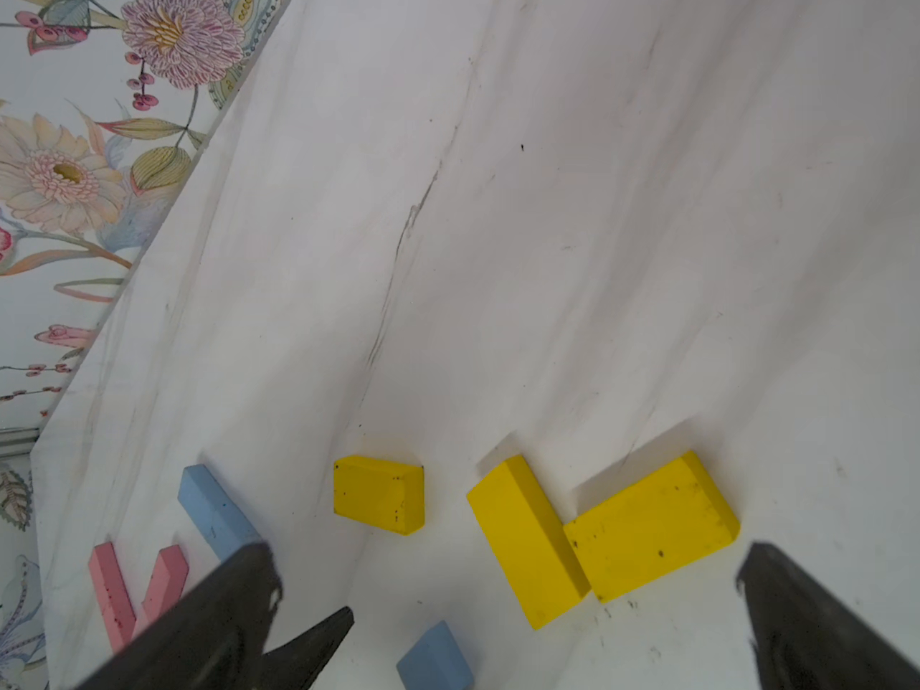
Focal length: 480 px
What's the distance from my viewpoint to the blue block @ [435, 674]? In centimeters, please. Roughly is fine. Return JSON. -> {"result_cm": 24}
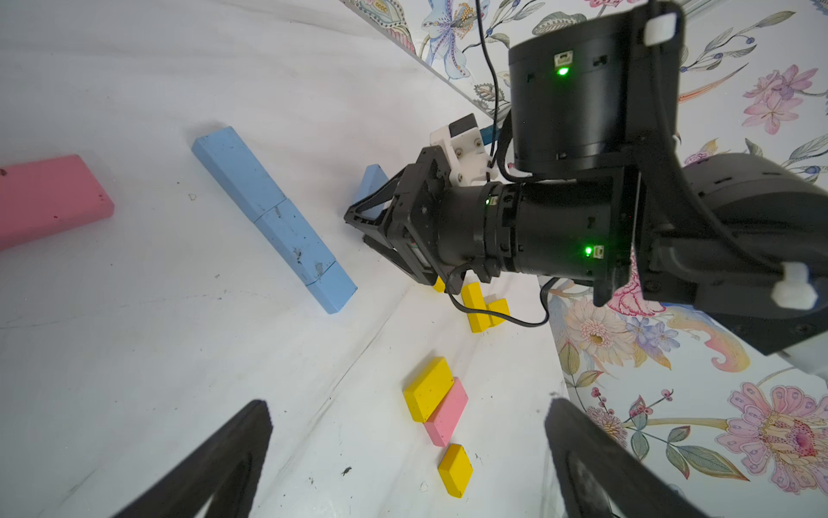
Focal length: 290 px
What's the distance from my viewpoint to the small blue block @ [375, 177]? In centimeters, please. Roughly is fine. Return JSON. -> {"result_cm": 30}
